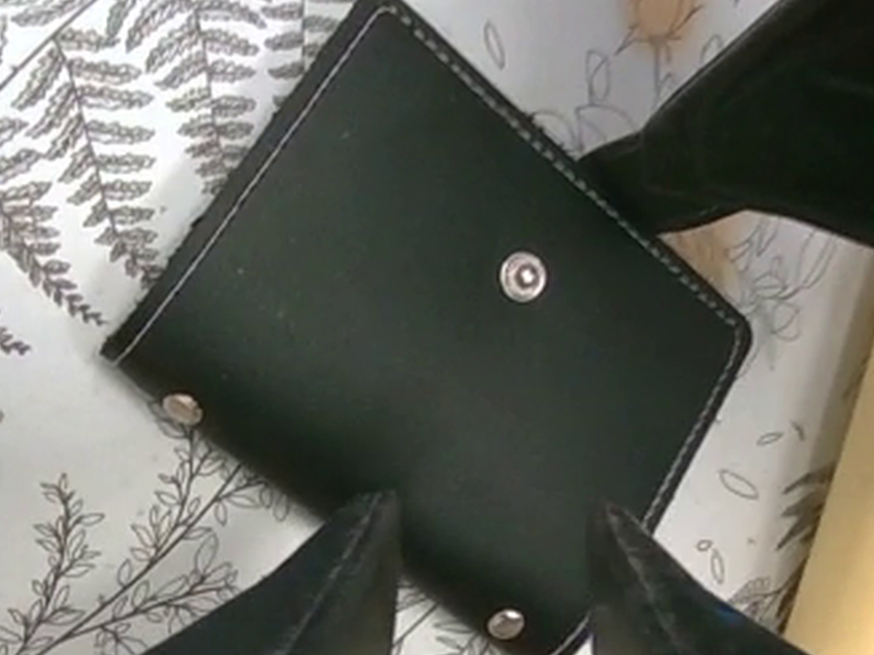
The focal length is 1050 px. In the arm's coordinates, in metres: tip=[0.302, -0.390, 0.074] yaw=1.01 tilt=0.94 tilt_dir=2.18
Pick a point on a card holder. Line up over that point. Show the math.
Card holder: pixel (404, 306)
Going straight down, the gripper lands at: (382, 491)
Gap right in the image ≈ 0.003 m
Gap up in the image ≈ 0.033 m
Image right, in the arm's axes = (cos(yaw), sin(yaw)) = (cos(1.01), sin(1.01)) = (0.532, 0.847)
Image up, in the arm's axes = (-sin(yaw), cos(yaw)) = (-0.847, 0.532)
Move = gap right · image right + gap up · image up = 0.003 · (0.532, 0.847) + 0.033 · (-0.847, 0.532) = (-0.026, 0.020) m
Target = tip + move = (0.302, -0.390) + (-0.026, 0.020) = (0.276, -0.370) m
Length of the move = √((-0.026)² + 0.020²) = 0.033 m
Already lined up (within 0.02 m)? 0.033 ≥ 0.02, so no
